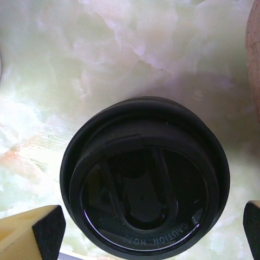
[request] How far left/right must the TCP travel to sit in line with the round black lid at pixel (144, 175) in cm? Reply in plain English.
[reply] I'd say 0.4 centimetres to the left.
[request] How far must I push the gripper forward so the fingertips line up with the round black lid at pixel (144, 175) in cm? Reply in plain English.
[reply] 0.8 centimetres more.
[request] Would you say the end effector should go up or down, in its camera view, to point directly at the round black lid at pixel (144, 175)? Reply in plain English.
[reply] In the picture, up.
